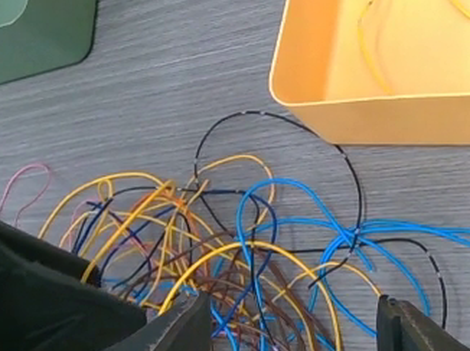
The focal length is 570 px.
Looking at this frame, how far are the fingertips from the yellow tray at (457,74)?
Around 19.8 centimeters
